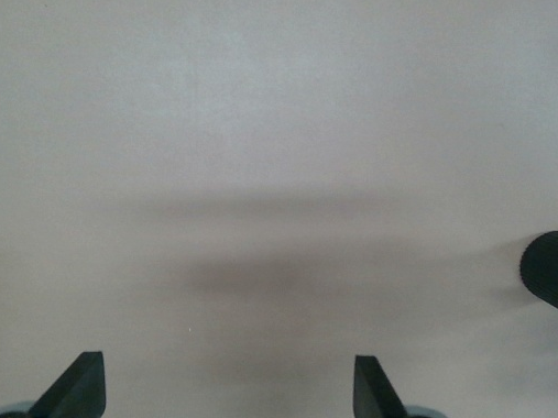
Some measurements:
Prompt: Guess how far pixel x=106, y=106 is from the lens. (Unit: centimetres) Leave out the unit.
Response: 48.6

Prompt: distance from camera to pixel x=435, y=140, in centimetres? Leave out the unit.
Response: 52.6

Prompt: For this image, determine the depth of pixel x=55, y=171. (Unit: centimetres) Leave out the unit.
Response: 49.4

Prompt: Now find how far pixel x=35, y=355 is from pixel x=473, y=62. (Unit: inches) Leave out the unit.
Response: 25.8

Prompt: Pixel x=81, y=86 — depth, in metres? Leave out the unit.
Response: 0.480

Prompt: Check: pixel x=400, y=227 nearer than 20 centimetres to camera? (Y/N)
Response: N.

